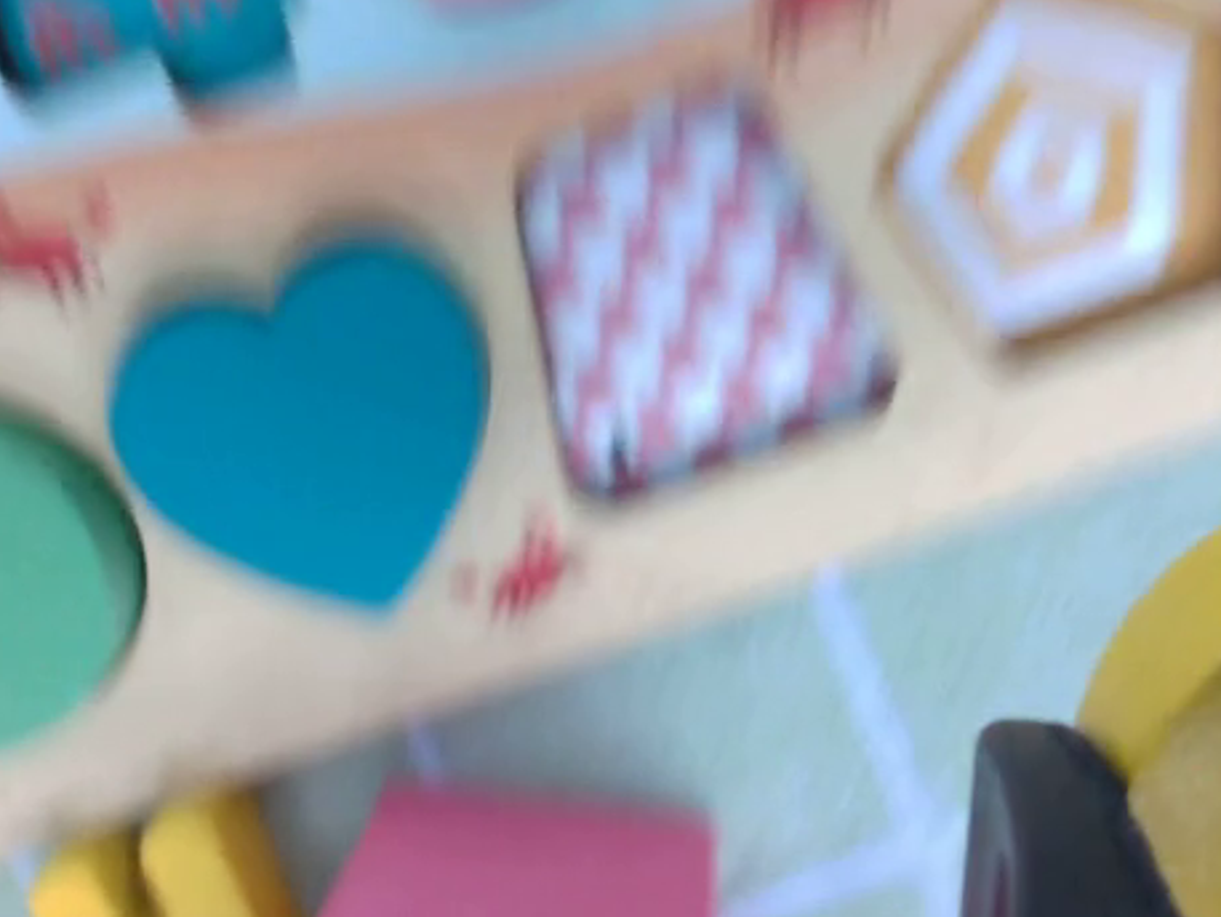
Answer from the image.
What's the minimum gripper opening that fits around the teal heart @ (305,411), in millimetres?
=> It's about 34 millimetres across.
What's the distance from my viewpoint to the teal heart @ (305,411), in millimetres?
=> It's roughly 156 millimetres from the lens.
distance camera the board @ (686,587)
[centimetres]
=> 16.7 centimetres, roughly.
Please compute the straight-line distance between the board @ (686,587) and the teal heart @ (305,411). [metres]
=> It comes to 0.042 metres.
